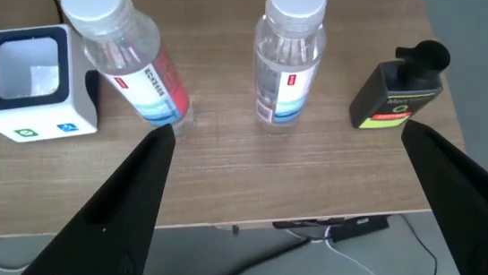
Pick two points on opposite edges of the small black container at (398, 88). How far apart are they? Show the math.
Actual span ≈ 14.0 cm
Edges: (355, 127), (444, 47)
Span in pixels = √((444 - 355)² + (127 - 47)²) = 120 px
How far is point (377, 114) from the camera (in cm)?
33.9
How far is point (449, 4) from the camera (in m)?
1.29
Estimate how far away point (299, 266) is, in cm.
101.2
